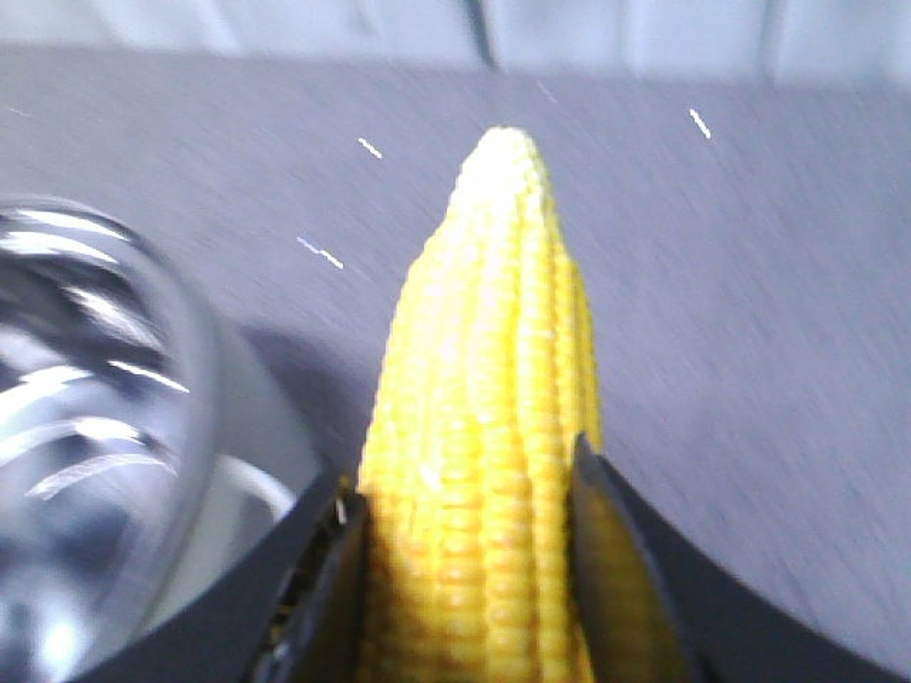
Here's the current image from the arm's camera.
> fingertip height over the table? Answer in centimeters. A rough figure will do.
20
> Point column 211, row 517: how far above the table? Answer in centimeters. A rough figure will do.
13
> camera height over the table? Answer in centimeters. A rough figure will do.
31
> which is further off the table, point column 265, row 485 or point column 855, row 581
point column 265, row 485
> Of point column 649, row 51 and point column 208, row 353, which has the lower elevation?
point column 649, row 51
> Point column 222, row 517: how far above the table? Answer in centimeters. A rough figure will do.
12
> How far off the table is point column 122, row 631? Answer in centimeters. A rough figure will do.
13
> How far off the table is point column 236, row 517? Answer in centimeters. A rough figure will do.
12
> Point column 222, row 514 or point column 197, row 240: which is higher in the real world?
point column 222, row 514
